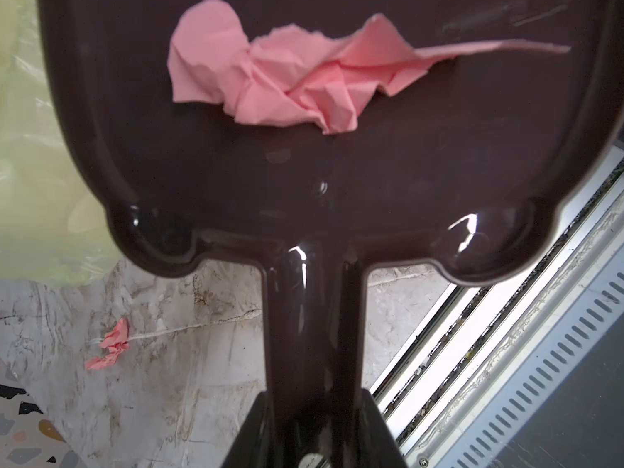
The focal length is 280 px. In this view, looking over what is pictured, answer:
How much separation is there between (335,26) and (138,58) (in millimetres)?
54

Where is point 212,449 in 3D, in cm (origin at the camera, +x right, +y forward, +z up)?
(-14.0, 37.8, -28.3)

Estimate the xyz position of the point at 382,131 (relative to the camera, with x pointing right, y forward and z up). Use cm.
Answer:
(1.9, 7.6, 2.5)

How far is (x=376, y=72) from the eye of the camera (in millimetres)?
70

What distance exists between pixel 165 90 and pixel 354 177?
0.187ft

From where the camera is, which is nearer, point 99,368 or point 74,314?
point 99,368

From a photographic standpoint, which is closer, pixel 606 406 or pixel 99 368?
pixel 606 406

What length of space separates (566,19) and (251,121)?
8.0 centimetres

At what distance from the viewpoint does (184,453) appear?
0.39 meters

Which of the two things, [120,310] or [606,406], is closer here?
[606,406]

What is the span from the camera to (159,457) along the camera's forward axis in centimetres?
39.6

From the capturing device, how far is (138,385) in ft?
1.35

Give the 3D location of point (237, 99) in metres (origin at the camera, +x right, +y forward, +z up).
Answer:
(-0.019, 0.073, 0.031)

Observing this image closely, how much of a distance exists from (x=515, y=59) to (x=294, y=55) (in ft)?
0.18

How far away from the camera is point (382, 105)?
0.07 meters

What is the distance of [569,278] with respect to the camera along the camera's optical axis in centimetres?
29.9

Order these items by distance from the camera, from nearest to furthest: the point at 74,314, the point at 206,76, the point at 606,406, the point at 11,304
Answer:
1. the point at 206,76
2. the point at 606,406
3. the point at 74,314
4. the point at 11,304

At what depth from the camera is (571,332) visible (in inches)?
11.60

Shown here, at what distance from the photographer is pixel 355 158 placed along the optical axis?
0.08 metres

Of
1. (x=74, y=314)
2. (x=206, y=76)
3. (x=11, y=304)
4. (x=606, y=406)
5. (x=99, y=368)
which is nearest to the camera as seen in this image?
(x=206, y=76)

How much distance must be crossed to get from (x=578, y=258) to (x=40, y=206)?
45.5cm

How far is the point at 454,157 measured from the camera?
0.249ft
